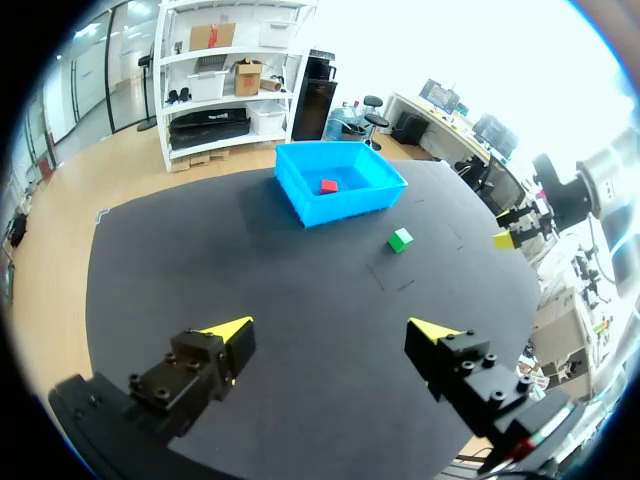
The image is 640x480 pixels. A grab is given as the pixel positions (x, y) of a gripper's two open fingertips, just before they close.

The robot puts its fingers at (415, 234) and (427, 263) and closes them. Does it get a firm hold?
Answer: No

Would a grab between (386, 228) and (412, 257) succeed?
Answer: Yes

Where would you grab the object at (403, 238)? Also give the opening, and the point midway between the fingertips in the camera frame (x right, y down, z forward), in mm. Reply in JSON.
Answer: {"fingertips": [[384, 229], [410, 258]], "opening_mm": 73, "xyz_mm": [127, -2, 379]}

